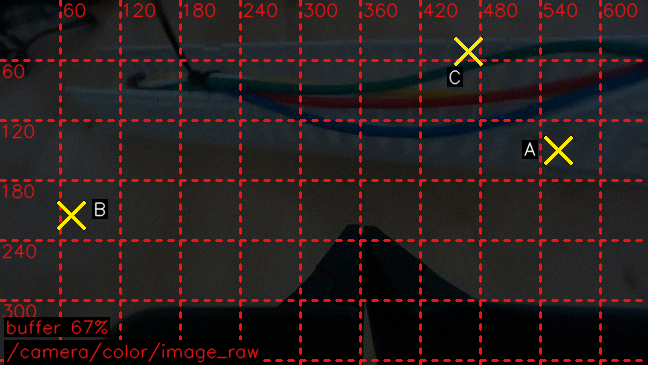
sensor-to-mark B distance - 0.231 metres
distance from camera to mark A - 0.166 metres
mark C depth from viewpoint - 0.194 metres
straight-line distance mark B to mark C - 0.286 metres
